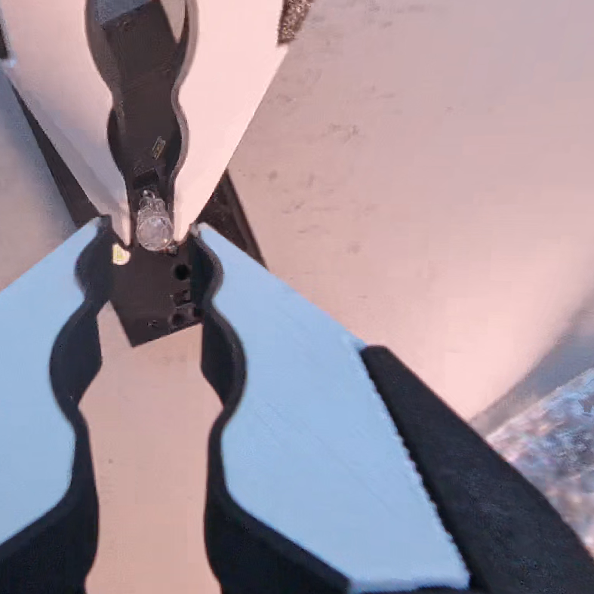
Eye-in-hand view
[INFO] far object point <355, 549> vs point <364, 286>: point <364, 286>
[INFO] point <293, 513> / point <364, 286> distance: 174 millimeters
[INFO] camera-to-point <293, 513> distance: 72 millimeters
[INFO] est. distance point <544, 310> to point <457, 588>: 197 millimeters
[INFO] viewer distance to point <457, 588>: 69 millimeters
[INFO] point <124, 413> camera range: 246 millimeters
